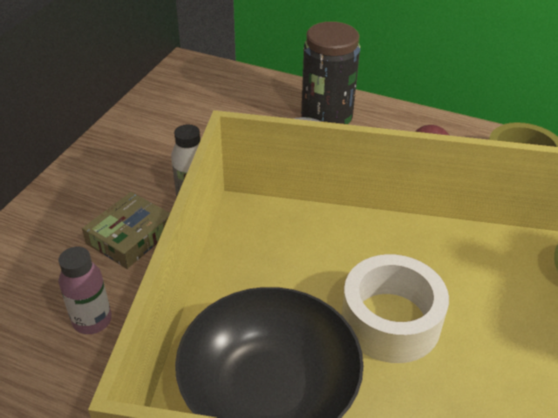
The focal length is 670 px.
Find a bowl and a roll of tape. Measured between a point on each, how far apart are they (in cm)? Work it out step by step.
Bowl: at (269, 357), depth ≈ 67.5 cm
Roll of tape: at (406, 286), depth ≈ 72.6 cm
Difference across the image ≈ 16.2 cm
Depth difference = 72.6 - 67.5 = 5.1 cm
Straight-line distance = √(difference across the image² + depth difference²) = √(16.2² + 5.1²) = 17.0 cm
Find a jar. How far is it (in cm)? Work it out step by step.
Position in the image: (330, 72)
Edges: (303, 69), (357, 74)
Size in the image = √((357 - 303)² + (74 - 69)²) = 54 px
True size ≈ 7.4 cm
Depth = focal length · true size / size in the image = 670 · 7.4 / 54 = 91.8 cm
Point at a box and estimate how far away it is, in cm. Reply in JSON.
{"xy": [126, 229], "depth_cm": 77.7}
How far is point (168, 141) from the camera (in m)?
0.94
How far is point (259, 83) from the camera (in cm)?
105.9
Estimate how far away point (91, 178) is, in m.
0.88
